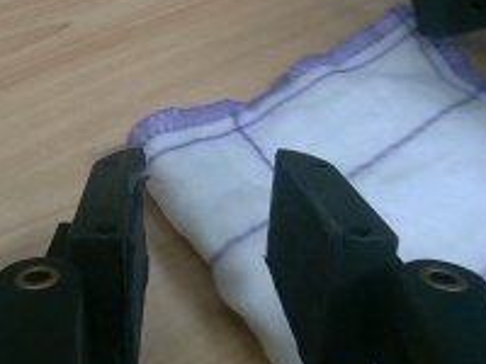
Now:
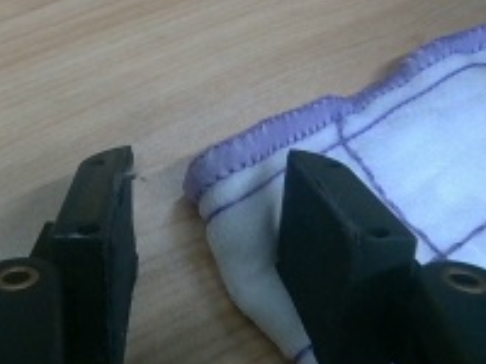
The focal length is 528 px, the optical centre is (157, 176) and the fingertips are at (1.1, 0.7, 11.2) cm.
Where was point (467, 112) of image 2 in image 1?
[330, 104]
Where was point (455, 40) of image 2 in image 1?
[324, 56]
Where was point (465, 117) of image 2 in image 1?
[328, 108]
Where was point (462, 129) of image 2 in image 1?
[326, 116]
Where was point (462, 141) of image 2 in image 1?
[326, 124]
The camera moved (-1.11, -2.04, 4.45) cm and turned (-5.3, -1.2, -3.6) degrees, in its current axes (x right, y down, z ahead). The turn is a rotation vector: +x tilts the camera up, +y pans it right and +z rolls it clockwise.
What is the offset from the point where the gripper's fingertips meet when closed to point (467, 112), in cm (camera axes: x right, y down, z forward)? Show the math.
Same point in image 1: (330, 104)
Lens distortion: small
With the camera's turn undone = (330, 104) rotated by (5.3, 1.2, 3.6) degrees = (351, 65)
Disparity in x = 351 - 467 = -116 px
Pixels from centre = 351 - 157 = 194 px
Depth = (focal length × move right - pixels from centre × move ahead) / disparity = (528 × (-1.11) - 194 × 4.45) / (-116) = (-586.08 - 863.3) / (-116) = -1449.38 / (-116) = 12.5 cm
Right of the camera = (x - centre x) × depth / focal length = (467 - 157) × 12.5 / 528 = 7.3 cm
Down from the camera = (y - centre y) × depth / focal length = (112 - 176) × 12.5 / 528 = -1.5 cm
Offset = (right, down, depth) - fingertips = (7.3, -1.5, 12.5) - (1.1, 0.7, 11.2) = (6.2, -2.2, 1.3) cm
Between the fingers? no
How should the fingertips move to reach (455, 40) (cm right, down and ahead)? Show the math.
Same point in image 1: (324, 56)
Lens distortion: small
With the camera's turn undone = (324, 56) rotated by (5.3, 1.2, 3.6) degrees = (350, 14)
Disparity in x = 350 - 455 = -105 px
Pixels from centre = 350 - 157 = 193 px
Depth = (focal length × move right - pixels from centre × move ahead) / disparity = (528 × (-1.11) - 193 × 4.45) / (-105) = (-586.08 - 858.85) / (-105) = -1444.93 / (-105) = 13.8 cm
Right of the camera = (x - centre x) × depth / focal length = (455 - 157) × 13.8 / 528 = 7.8 cm
Down from the camera = (y - centre y) × depth / focal length = (40 - 176) × 13.8 / 528 = -3.6 cm
Offset = (right, down, depth) - fingertips = (7.8, -3.6, 13.8) - (1.1, 0.7, 11.2) = (6.7, -4.3, 2.6) cm
Between the fingers? no
